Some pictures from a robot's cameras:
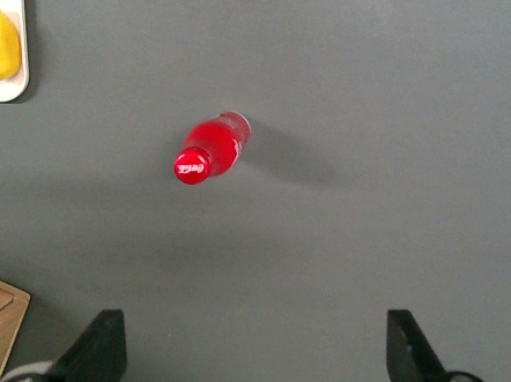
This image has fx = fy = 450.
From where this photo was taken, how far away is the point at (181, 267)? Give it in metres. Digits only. 0.586
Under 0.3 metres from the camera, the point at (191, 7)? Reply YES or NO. NO.
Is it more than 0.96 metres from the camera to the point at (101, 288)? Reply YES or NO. NO.
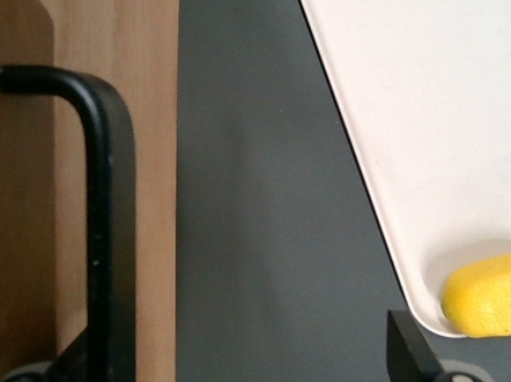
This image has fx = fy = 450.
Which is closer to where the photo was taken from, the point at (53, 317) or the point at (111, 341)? point at (111, 341)
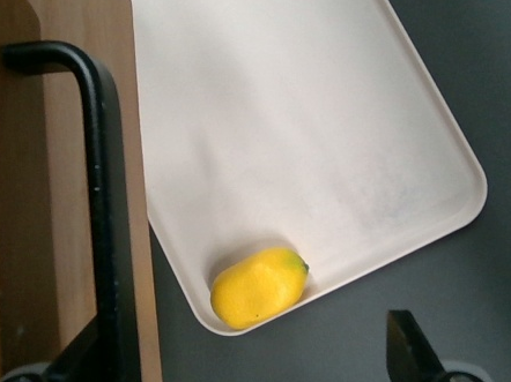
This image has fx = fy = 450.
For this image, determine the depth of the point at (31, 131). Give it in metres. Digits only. 0.149
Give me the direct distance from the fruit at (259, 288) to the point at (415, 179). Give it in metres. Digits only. 0.156
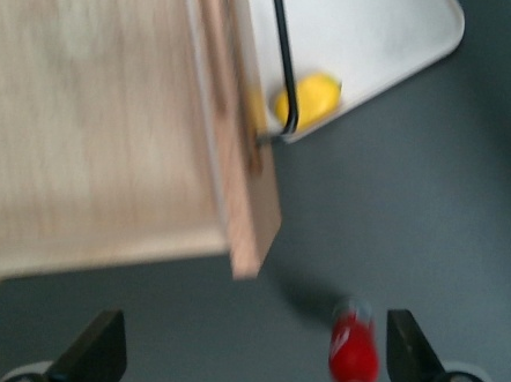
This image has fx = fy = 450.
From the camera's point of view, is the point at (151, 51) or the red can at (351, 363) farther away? red can at (351, 363)
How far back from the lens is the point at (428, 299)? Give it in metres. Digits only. 0.549
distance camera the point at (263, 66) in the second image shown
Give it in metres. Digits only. 0.371
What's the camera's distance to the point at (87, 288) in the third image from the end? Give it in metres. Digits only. 0.105
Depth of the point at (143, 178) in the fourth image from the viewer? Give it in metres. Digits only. 0.332
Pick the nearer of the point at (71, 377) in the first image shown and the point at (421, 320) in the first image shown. point at (71, 377) in the first image shown
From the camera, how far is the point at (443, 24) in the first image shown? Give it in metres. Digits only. 0.474
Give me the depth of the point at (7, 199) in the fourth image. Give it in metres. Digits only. 0.353
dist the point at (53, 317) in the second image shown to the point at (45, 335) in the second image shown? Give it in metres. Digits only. 0.006
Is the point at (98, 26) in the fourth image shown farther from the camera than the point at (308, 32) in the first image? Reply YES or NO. NO.
